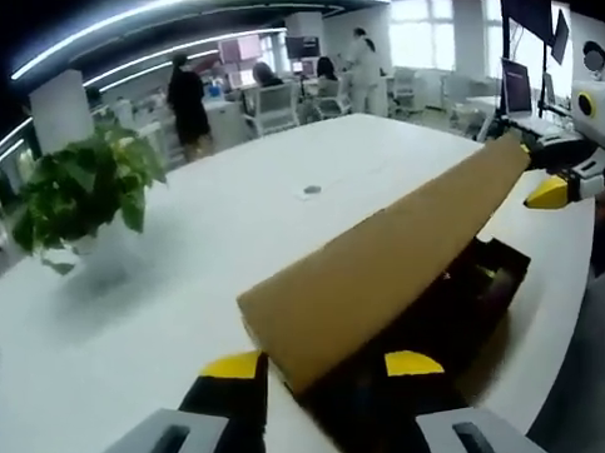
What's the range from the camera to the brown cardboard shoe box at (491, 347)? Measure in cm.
23.8 centimetres
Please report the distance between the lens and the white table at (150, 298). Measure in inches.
15.8 inches
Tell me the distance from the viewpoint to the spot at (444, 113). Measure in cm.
421.4 centimetres
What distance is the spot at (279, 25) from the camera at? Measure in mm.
5206 millimetres
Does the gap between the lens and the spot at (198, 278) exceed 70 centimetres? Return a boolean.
False
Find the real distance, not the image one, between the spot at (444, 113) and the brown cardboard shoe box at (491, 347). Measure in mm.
5224 millimetres
